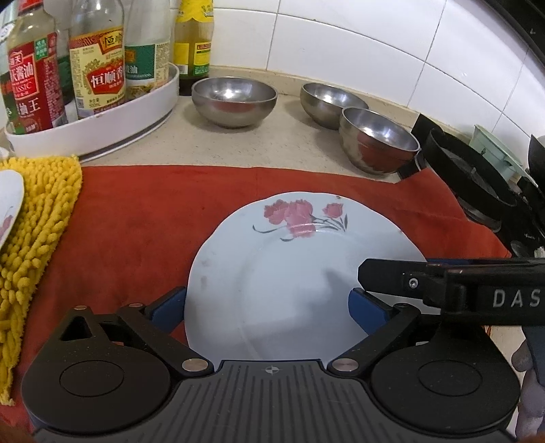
Give me the range from the camera to the surface at (143, 221). In cm, please. Leave out the unit. 19.3
From the white turntable at (103, 126), how far is the surface at (354, 361)? In cm, please. Leave out the unit. 29.3
Along the viewing direction, how far away is the red cloth at (136, 221)? In cm, please. Leave out the unit. 19.2
depth of the surface at (133, 180) relative to the surface at (288, 267), how much more
In cm, please. Leave out the unit. 6.9
Calculate the distance from the surface at (133, 180) to the red cloth at (136, 221). In cm, please. Leave out the unit. 5.7
